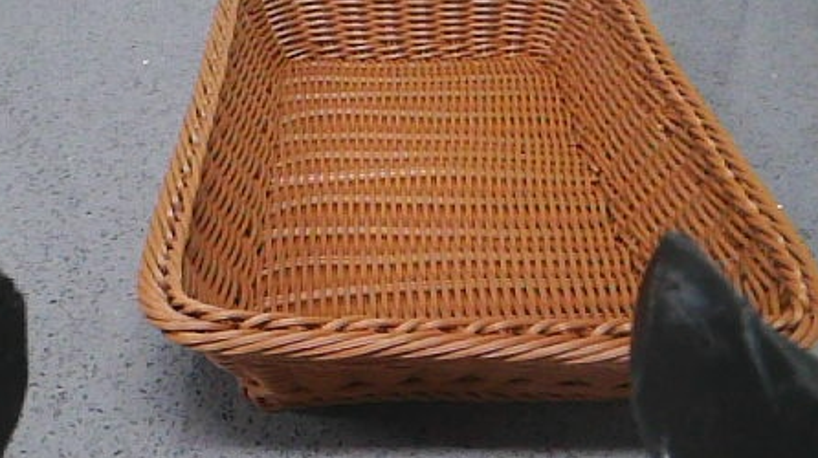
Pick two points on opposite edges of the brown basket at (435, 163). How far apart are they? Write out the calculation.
True size ≈ 24.4 cm
Edge pixels: (164, 188), (753, 171)
Size in pixels = √((753 - 164)² + (188 - 171)²) = 589 px
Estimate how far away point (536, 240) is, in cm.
42.4
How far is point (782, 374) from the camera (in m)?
0.078
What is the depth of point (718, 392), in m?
0.086
